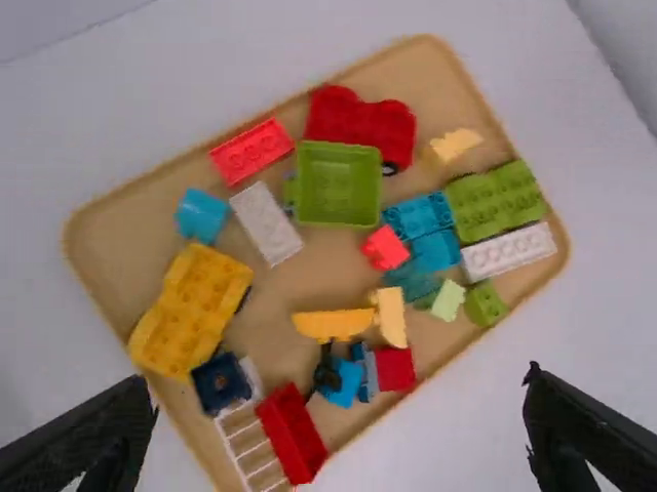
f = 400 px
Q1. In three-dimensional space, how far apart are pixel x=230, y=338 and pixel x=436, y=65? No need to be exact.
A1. 32 cm

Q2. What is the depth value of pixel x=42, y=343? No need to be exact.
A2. 29 cm

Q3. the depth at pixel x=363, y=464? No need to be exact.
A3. 33 cm

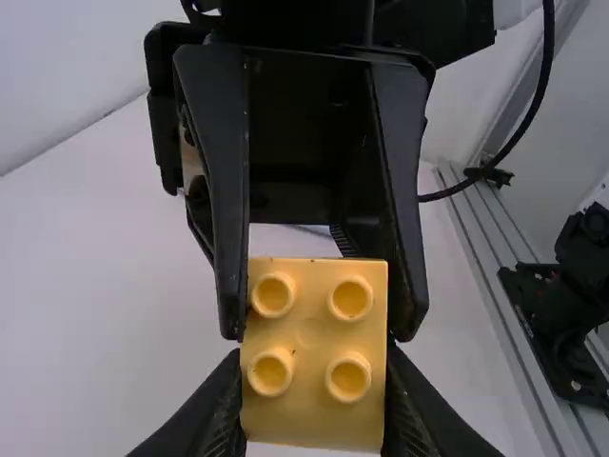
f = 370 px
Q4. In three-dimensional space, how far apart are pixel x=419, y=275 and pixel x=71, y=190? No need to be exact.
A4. 53 cm

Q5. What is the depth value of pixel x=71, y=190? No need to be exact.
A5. 48 cm

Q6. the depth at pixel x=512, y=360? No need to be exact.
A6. 45 cm

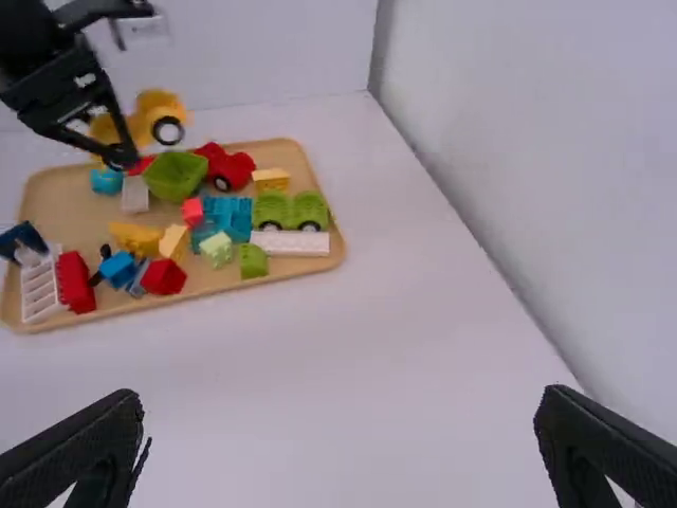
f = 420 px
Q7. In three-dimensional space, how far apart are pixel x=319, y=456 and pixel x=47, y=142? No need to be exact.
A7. 61 cm

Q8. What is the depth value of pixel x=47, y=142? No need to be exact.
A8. 62 cm

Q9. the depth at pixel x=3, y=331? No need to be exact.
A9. 42 cm

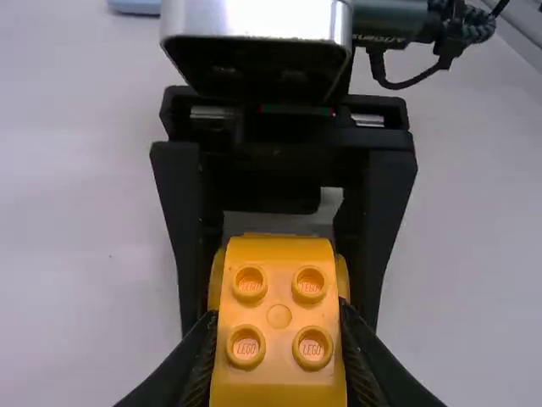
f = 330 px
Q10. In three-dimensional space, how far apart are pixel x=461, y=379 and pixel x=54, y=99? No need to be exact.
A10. 33 cm

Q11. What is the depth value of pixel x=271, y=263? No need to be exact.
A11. 10 cm

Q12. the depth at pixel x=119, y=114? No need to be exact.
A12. 25 cm

